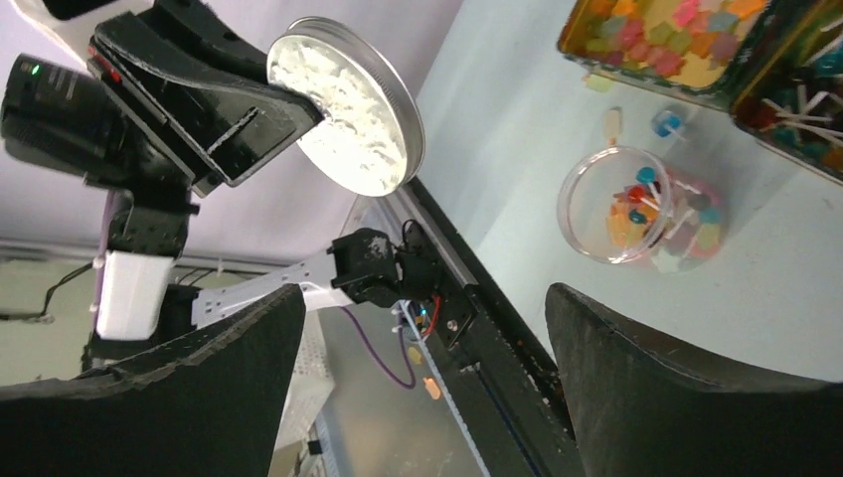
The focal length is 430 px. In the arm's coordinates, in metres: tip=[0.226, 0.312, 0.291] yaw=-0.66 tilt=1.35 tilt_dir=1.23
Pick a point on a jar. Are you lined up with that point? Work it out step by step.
Jar: pixel (639, 211)
Where the gripper would land if lowered vertically: (745, 329)
Gap right in the image ≈ -0.046 m
Gap up in the image ≈ 0.098 m
Image right, in the arm's axes = (cos(yaw), sin(yaw)) = (cos(-0.66), sin(-0.66)) = (0.790, -0.613)
Image up, in the arm's axes = (-sin(yaw), cos(yaw)) = (0.613, 0.790)
Move = gap right × image right + gap up × image up = -0.046 × (0.790, -0.613) + 0.098 × (0.613, 0.790) = (0.024, 0.106) m
New position = tip + move = (0.226, 0.312) + (0.024, 0.106) = (0.250, 0.418) m
Distance to move = √(0.024² + 0.106²) = 0.109 m
Lined up (within 0.02 m)? 0.109 ≥ 0.02, so no
